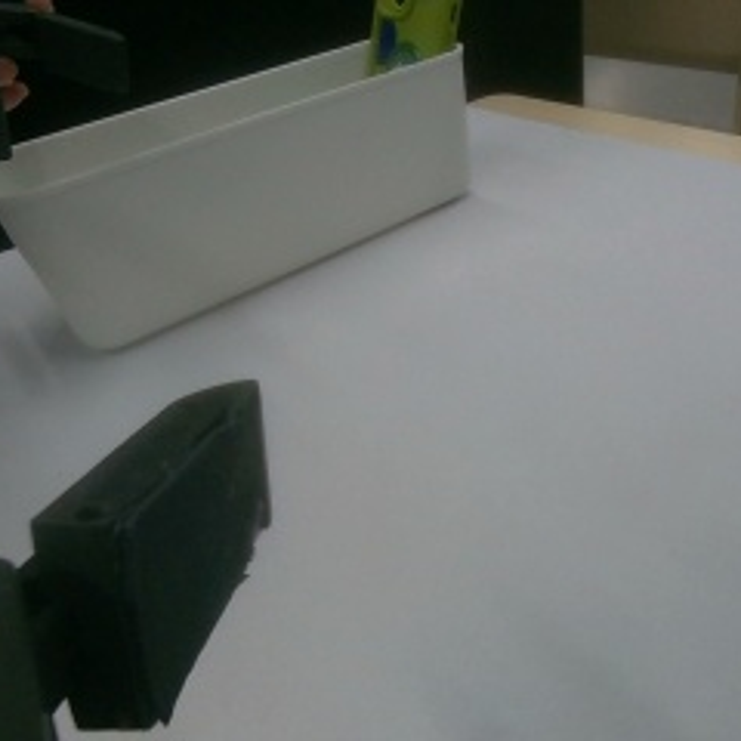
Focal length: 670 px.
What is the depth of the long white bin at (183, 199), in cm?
37.4
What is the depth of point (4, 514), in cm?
27.4
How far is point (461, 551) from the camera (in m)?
0.23
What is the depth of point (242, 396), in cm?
8.9
